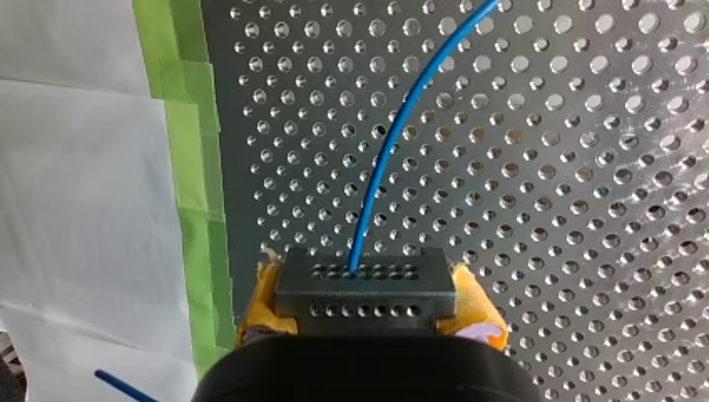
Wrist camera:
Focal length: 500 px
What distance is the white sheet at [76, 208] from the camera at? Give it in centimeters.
About 43.2 cm.
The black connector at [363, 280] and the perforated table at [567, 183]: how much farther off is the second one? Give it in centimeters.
About 16.6 cm.
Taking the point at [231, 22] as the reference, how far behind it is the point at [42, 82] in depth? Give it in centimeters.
About 6.9 cm.
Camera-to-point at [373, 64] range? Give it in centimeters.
About 30.1 cm.
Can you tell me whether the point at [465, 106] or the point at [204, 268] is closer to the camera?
The point at [465, 106].
